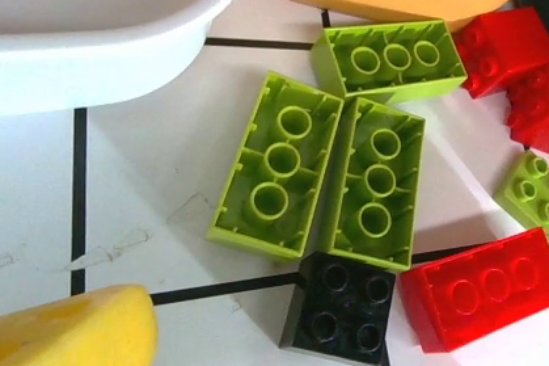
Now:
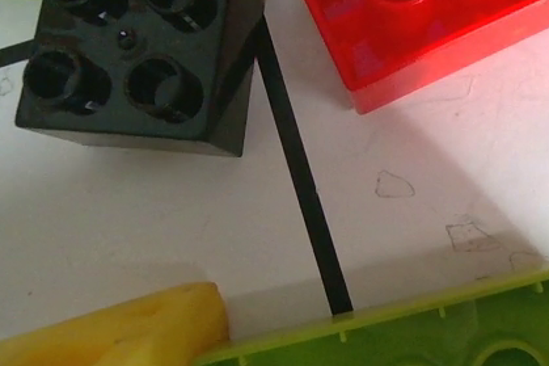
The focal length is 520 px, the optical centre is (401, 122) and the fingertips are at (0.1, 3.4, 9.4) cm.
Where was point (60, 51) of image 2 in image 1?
[329, 315]
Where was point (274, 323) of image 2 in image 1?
out of view
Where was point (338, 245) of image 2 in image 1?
out of view
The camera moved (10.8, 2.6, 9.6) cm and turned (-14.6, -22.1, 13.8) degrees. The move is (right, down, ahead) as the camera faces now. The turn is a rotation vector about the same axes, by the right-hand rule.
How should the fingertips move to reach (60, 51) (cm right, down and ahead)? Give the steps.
Match in image 1: (329, 315)
Lens distortion: small
With the camera's turn undone = (329, 315) rotated by (14.6, 22.1, -13.8) degrees = (562, 165)
Disparity in x = 562 - 60 = 502 px
Pixels from centre = 562 - 401 = 161 px
Depth = (focal length * move right - pixels from centre * move ahead) / disparity = (520 * 10.8 - 161 * 9.6) / 502 = (5616 - 1545.6) / 502 = 4070.4 / 502 = 8.1 cm
Right of the camera = (x - centre x) * depth / focal length = (60 - 401) * 8.1 / 520 = -5.3 cm
Down from the camera = (y - centre y) * depth / focal length = (51 - 122) * 8.1 / 520 = -1.1 cm
Offset = (right, down, depth) - fingertips = (-5.3, -1.1, 8.1) - (0.1, 3.4, 9.4) = (-5.4, -4.5, -1.3) cm
Is that point where the fingertips would close? no
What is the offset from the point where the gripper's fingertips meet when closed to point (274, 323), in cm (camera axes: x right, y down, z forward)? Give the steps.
Match in image 1: out of view, so can't triangulate
Depth by eye ~ 9.4 cm
Right of the camera = (x - centre x) * depth / focal length = (274 - 401) * 9.4 / 520 = -2.3 cm
Down from the camera = (y - centre y) * depth / focal length = (323 - 122) * 9.4 / 520 = 3.6 cm
Offset = (right, down, depth) - fingertips = (-2.3, 3.6, 9.4) - (0.1, 3.4, 9.4) = (-2.4, 0.2, 0.0) cm
Is that point where the fingertips would close? maybe
